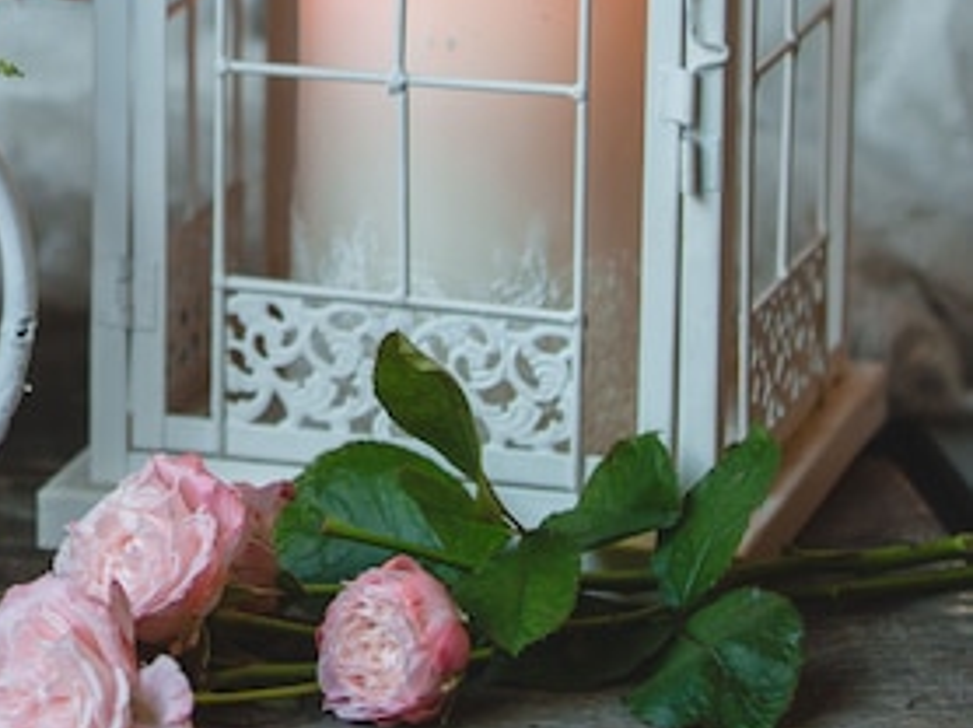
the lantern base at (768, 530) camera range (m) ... 1.05
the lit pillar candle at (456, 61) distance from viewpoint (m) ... 1.05
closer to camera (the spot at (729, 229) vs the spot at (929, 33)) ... spot at (729, 229)
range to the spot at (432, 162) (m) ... 1.05
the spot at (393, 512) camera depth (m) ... 1.00
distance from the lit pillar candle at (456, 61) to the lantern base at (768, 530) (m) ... 0.12
